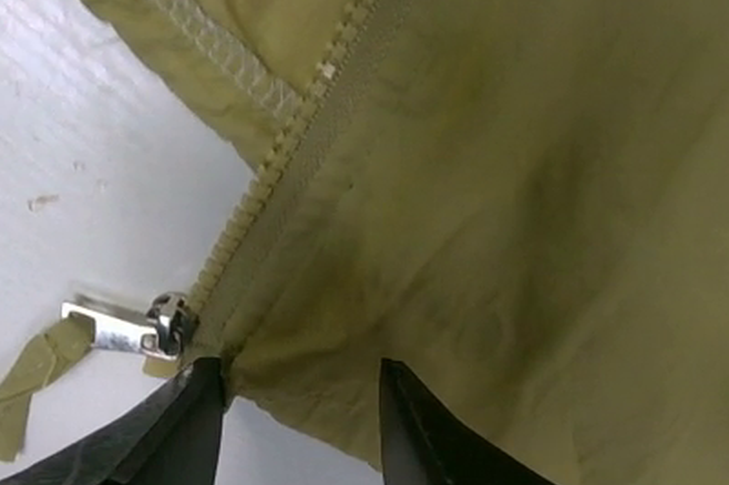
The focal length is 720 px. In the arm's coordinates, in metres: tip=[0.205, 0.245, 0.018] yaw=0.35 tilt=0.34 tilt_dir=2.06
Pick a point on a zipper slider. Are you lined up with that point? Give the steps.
Zipper slider: pixel (161, 323)
Going straight down, the gripper lands at: (298, 373)
Gap right in the picture ≈ -0.029 m
Gap up in the picture ≈ 0.009 m
Picture right, in the arm's axes = (cos(yaw), sin(yaw)) = (cos(0.35), sin(0.35)) = (0.939, 0.343)
Picture up, in the arm's axes = (-sin(yaw), cos(yaw)) = (-0.343, 0.939)
Move = gap right × picture right + gap up × picture up = -0.029 × (0.939, 0.343) + 0.009 × (-0.343, 0.939) = (-0.030, -0.001) m
New position = tip + move = (0.205, 0.245) + (-0.030, -0.001) = (0.175, 0.244) m
Distance to move = √((-0.030)² + (-0.001)²) = 0.030 m
Lined up (within 0.02 m)? 0.030 ≥ 0.02, so no
